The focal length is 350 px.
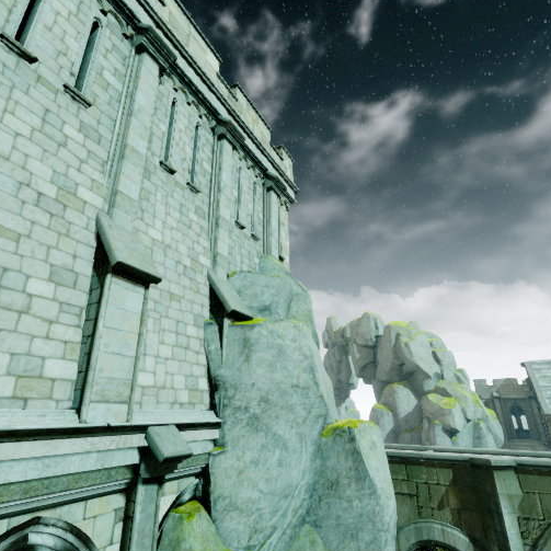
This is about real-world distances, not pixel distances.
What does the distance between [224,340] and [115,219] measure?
3.44 m

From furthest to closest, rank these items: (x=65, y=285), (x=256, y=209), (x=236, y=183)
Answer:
(x=256, y=209), (x=236, y=183), (x=65, y=285)

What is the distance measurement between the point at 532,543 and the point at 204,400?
47.8 ft

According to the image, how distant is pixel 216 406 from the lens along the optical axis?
7.37 meters

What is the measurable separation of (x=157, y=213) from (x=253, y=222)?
4811 mm

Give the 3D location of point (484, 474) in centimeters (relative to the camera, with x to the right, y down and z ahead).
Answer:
(827, 789, 1487)

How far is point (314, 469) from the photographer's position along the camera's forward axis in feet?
26.0

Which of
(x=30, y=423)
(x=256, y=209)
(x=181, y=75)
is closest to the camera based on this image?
(x=30, y=423)

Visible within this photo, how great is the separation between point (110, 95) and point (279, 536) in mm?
9367

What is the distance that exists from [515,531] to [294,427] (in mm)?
12297

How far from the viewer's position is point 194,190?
8866mm

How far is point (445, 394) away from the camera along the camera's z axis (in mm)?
43769

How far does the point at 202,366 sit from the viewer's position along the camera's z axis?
7.58m

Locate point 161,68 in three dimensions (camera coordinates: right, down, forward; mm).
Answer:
(-2774, -5024, 8107)

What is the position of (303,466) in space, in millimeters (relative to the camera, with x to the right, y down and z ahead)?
(572, 4011, 7668)

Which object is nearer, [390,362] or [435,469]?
[435,469]

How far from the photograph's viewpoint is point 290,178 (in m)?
15.2

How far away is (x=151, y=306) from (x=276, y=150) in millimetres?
9682

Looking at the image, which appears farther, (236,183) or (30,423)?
(236,183)

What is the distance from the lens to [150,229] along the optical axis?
712cm

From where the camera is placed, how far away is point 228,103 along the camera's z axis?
35.2 feet

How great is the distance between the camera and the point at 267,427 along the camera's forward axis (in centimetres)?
748

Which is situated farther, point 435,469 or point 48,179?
point 435,469
